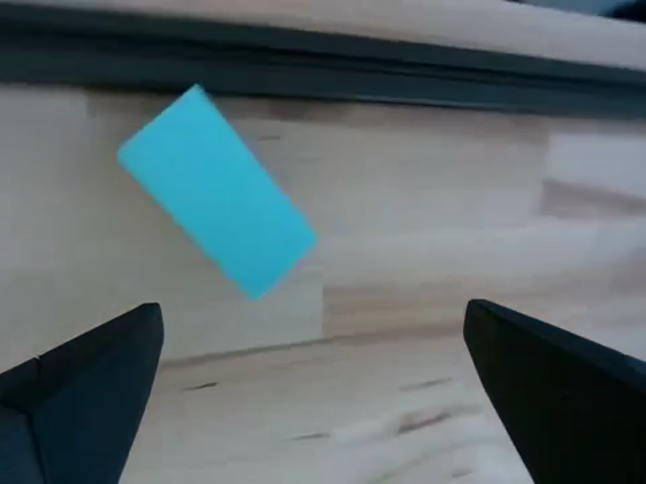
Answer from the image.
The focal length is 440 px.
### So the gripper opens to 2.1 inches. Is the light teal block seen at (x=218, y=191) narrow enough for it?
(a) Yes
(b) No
(a)

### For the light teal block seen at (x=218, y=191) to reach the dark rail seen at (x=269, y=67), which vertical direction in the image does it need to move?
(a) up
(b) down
(a)

